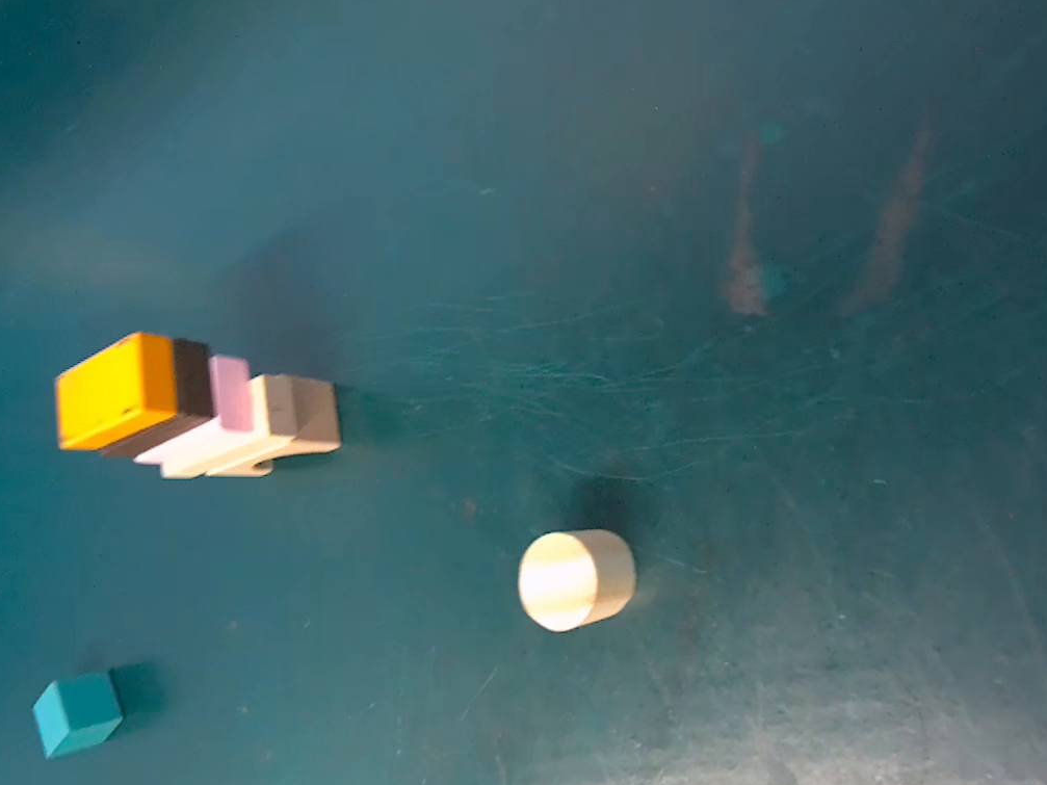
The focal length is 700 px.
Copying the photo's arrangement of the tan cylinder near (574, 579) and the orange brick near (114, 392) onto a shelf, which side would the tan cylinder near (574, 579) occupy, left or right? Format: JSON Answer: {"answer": "right"}
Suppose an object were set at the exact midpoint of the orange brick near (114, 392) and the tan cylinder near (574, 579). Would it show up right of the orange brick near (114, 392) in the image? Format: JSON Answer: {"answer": "yes"}
